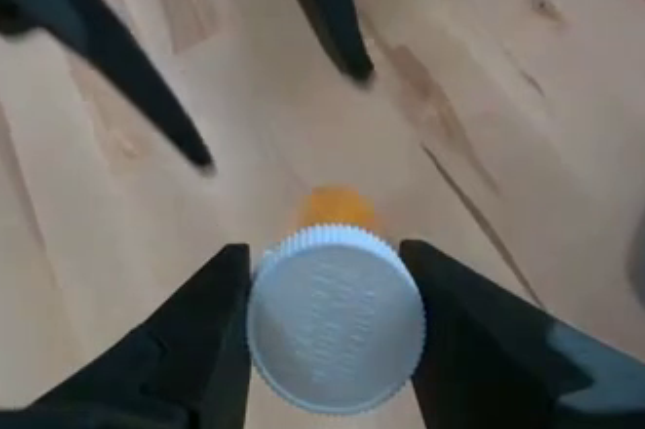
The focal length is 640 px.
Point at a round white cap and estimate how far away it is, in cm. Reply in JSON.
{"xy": [334, 309], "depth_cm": 8.8}
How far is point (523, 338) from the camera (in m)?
0.07
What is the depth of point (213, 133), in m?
0.31
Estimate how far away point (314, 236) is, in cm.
8.9
